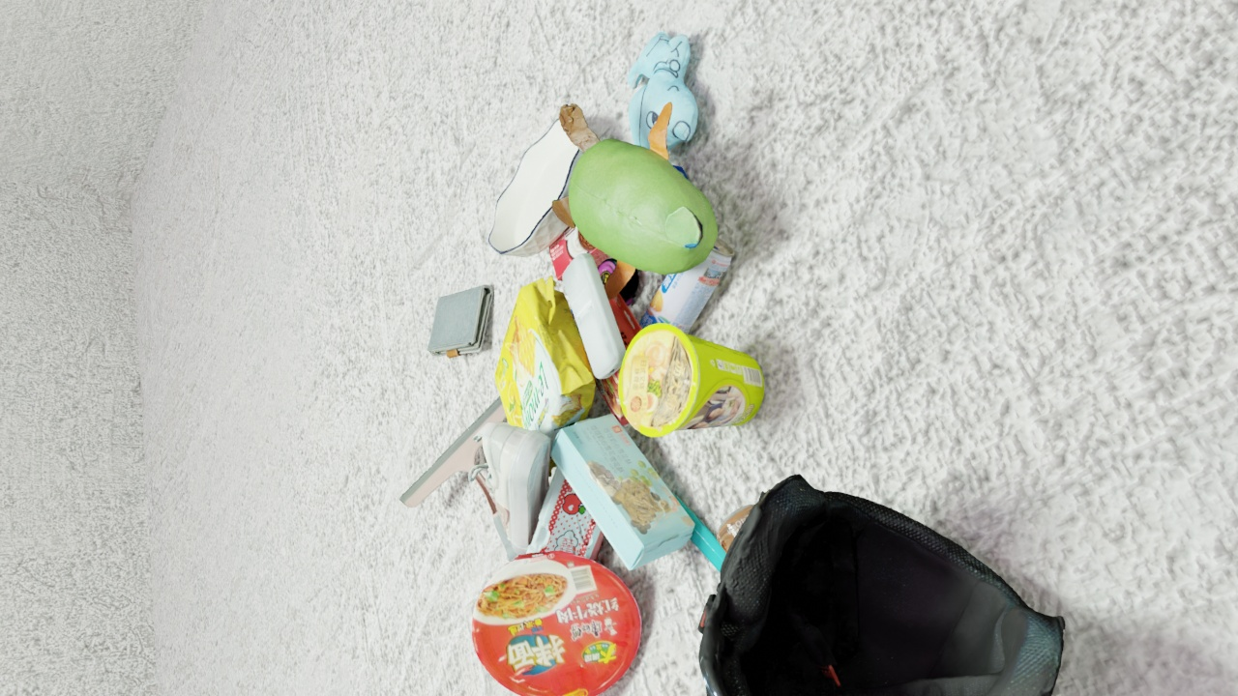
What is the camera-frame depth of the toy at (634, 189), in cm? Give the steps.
Opposite edges: (668, 103), (666, 274)
Actual size across the view: about 18.4 cm
Size in the image = sqrt((668 - 666)^2 + (274 - 103)^2) = 171 px
Focal length: about 890 px
Distance = focal length * actual size / size in the image = 890 * 18.4 / 171 = 95.8 cm
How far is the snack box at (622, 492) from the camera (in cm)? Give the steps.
Opposite edges: (576, 422), (667, 555)
Actual size across the view: about 17.8 cm
Size in the image = sqrt((667 - 576)^2 + (555 - 422)^2) = 161 px
Distance = focal length * actual size / size in the image = 890 * 17.8 / 161 = 98.4 cm
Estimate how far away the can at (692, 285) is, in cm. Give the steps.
Opposite edges: (640, 325), (731, 249)
Actual size across the view: about 13.1 cm
Size in the image = sqrt((731 - 640)^2 + (325 - 249)^2) = 119 px
Distance = focal length * actual size / size in the image = 890 * 13.1 / 119 = 98.0 cm
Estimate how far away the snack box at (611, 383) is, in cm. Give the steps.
Opposite edges: (626, 303), (610, 412)
Actual size across the view: about 12.7 cm
Size in the image = sqrt((626 - 610)^2 + (412 - 303)^2) = 110 px
Distance = focal length * actual size / size in the image = 890 * 12.7 / 110 = 102.8 cm
